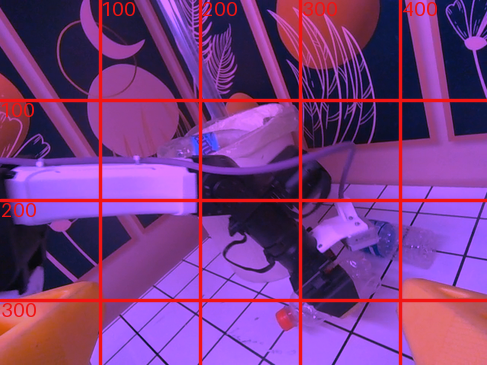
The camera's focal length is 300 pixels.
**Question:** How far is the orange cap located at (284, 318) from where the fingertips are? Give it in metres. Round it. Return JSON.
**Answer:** {"estimate_m": 0.38}

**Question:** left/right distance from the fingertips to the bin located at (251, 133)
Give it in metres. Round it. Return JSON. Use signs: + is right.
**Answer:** {"right_m": 0.01}

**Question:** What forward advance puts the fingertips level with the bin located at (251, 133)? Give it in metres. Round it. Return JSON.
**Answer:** {"estimate_m": 0.40}

